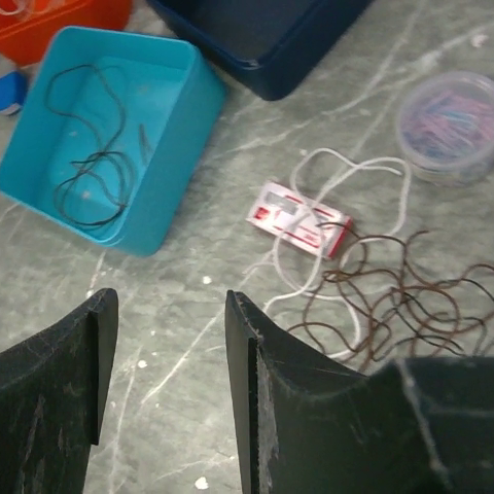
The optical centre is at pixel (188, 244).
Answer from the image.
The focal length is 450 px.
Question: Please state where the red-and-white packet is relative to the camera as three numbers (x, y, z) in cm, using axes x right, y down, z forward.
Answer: (8.0, -2.0, 33.6)

